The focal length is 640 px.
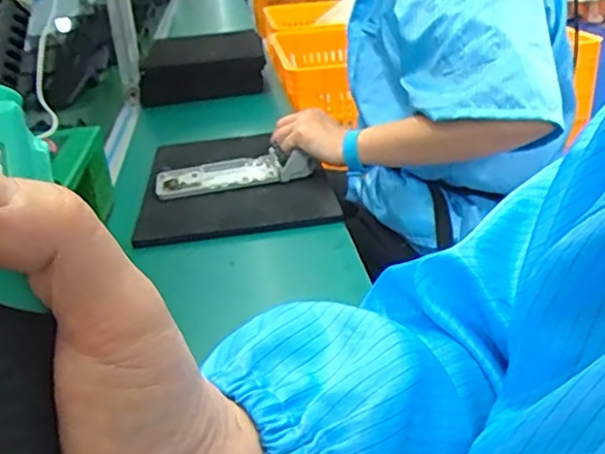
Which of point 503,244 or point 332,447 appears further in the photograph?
point 503,244

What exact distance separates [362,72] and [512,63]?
256mm

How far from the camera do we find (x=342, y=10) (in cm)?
216.3

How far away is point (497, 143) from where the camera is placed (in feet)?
2.418

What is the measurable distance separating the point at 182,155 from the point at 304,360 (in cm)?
74.9

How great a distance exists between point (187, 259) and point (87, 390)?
22.86 inches

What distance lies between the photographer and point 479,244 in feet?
1.022

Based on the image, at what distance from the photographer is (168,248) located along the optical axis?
73.7 cm

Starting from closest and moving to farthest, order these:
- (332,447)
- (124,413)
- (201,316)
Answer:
1. (124,413)
2. (332,447)
3. (201,316)

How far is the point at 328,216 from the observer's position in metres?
0.760

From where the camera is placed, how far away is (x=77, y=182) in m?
0.775

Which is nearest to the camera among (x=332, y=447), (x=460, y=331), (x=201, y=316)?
(x=332, y=447)

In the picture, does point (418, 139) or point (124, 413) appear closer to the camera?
point (124, 413)

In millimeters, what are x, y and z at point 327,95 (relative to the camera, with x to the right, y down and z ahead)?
(51, -267, 1302)

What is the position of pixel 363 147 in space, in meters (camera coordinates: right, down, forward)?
(0.076, -0.098, 0.788)

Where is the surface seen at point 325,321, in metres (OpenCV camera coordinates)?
(0.009, 0.038, 0.257)

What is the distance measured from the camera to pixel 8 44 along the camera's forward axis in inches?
6.95

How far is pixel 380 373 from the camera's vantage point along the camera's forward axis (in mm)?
223

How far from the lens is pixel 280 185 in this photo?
2.802 ft

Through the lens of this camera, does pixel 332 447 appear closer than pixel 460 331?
Yes

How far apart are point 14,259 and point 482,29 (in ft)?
2.214

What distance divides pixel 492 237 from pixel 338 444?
0.503 feet

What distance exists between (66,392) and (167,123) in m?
1.133
